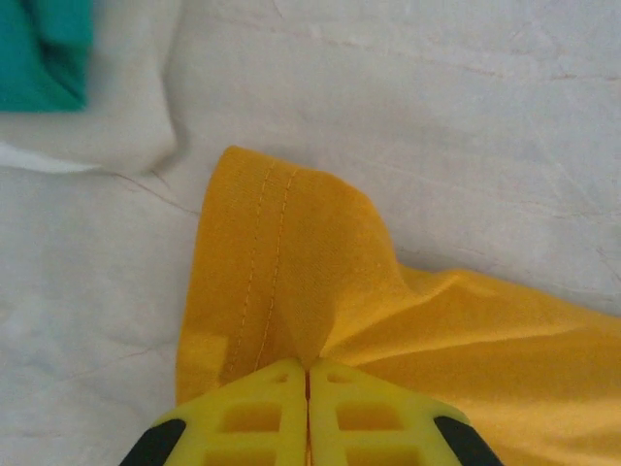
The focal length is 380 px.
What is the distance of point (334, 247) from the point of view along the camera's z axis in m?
0.098

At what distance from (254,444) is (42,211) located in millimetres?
88

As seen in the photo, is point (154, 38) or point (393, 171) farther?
point (393, 171)

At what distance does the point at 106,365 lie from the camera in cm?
11.0

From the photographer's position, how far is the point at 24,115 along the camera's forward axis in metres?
0.081

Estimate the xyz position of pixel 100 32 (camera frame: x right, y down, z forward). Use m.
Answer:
(-0.042, -0.042, 0.078)

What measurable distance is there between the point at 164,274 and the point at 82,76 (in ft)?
0.178

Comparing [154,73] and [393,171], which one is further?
[393,171]

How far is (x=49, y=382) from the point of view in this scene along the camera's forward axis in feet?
0.358

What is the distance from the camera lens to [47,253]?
4.12 inches

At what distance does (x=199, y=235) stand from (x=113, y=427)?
0.065m

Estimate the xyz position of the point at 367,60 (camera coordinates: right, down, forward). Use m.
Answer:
(0.018, -0.049, 0.107)

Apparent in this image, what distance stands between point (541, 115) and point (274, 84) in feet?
0.266

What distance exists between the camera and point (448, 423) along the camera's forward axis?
6.1 cm

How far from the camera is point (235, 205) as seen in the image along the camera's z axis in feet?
0.340

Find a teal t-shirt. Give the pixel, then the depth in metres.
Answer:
(39,49), 0.065 metres

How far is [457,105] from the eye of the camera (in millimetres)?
111
